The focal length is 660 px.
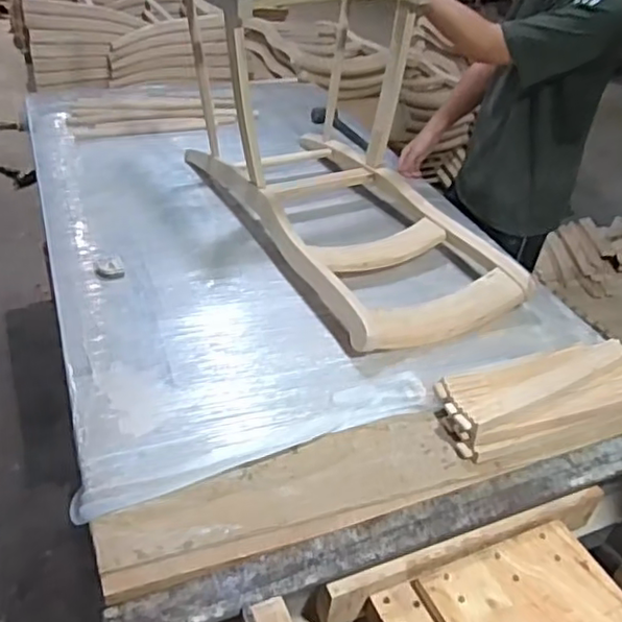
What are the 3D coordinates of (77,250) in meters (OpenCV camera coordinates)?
(-0.507, -0.130, 1.434)

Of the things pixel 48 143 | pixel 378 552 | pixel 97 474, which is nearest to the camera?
pixel 378 552

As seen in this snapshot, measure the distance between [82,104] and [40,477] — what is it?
1136mm

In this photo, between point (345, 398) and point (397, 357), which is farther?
point (397, 357)

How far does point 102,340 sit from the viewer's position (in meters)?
1.193

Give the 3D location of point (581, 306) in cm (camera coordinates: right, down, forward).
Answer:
(92.8, -1.6, 228.9)

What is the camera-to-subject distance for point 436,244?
147.8 centimetres

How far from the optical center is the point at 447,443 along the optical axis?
3.507ft

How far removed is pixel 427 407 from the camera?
1.122 metres

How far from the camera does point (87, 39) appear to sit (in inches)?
86.29

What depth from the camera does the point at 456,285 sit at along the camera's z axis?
1449mm

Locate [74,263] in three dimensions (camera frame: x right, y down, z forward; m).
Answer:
(-0.499, -0.100, 1.393)

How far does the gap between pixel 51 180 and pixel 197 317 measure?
69.5 cm

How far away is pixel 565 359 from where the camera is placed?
1.158 metres

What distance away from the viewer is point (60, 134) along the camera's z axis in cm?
188.3

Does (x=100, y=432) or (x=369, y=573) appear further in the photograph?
(x=100, y=432)

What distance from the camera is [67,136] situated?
1869 millimetres

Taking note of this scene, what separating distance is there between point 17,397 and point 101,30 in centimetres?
123.4

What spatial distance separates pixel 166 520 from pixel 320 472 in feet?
0.784

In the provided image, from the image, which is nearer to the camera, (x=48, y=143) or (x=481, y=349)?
(x=481, y=349)

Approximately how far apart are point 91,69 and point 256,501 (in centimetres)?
179.6

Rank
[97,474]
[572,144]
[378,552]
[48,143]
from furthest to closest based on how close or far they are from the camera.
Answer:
[48,143], [572,144], [97,474], [378,552]

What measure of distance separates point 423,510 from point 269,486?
225 mm
